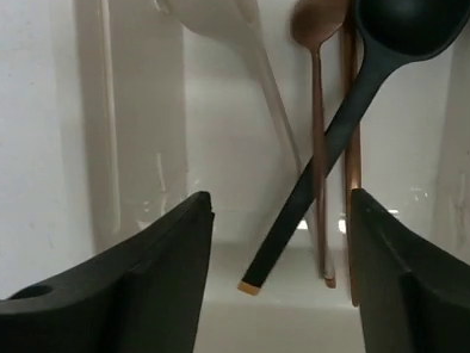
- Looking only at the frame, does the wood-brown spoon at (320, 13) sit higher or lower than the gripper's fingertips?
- higher
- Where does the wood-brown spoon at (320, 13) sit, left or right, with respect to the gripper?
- right
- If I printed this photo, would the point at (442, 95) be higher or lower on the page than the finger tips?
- higher
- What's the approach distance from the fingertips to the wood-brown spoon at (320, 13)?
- 8.2 centimetres
